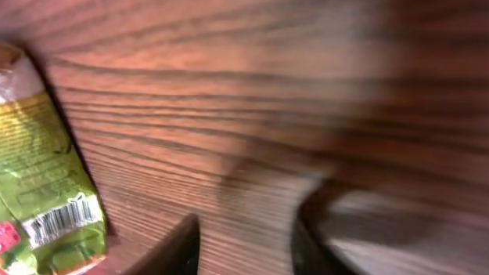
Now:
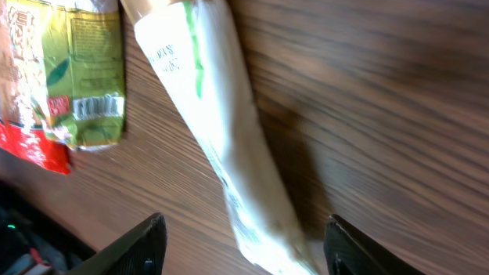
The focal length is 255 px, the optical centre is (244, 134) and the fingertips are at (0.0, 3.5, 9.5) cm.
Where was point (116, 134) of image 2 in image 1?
[99, 245]
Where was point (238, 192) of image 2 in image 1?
out of view
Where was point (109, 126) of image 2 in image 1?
[87, 238]
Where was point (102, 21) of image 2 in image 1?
[18, 111]
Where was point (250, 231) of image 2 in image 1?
out of view
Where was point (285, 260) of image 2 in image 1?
out of view
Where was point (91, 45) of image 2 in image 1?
[14, 147]
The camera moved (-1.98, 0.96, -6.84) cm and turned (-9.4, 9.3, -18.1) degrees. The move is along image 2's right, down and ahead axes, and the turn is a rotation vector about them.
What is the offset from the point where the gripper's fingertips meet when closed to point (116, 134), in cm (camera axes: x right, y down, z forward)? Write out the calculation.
Same point in image 1: (99, 245)
Lens distortion: small
Corrected for the turn = (99, 245) rotated by (9.4, -9.3, 18.1) degrees = (23, 149)
Shift in x = 23 − 116 = -93 px
Pixels from centre = 23 − 244 = -221 px
Depth = (focal length × move right − pixels from centre × move ahead) ÷ shift = (255 × (-1.98) − (-221) × (-6.84)) ÷ (-93) = (-504.9 − 1511.64) ÷ (-93) = -2016.54 ÷ (-93) = 21.7 cm
Right of the camera = (x − centre x) × depth ÷ focal length = (116 − 244) × 21.7 ÷ 255 = -10.9 cm
Down from the camera = (y − centre y) × depth ÷ focal length = (134 − 134) × 21.7 ÷ 255 = 0.0 cm
Offset = (right, down, depth) − fingertips = (-10.9, 0.0, 21.7) − (0.0, 3.5, 9.5) = (-10.9, -3.5, 12.2) cm
Would the fingertips close on that exact spot? no
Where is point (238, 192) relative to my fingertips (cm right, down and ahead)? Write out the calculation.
Same point in image 1: out of view, so can't triangulate
Depth ≈ 14.5 cm
Right of the camera = (x − centre x) × depth ÷ focal length = (238 − 244) × 14.5 ÷ 255 = -0.3 cm
Down from the camera = (y − centre y) × depth ÷ focal length = (192 − 134) × 14.5 ÷ 255 = 3.3 cm
Offset = (right, down, depth) − fingertips = (-0.3, 3.3, 14.5) − (0.0, 3.5, 9.5) = (-0.3, -0.2, 5.0) cm
Would the fingertips close on that exact spot? no
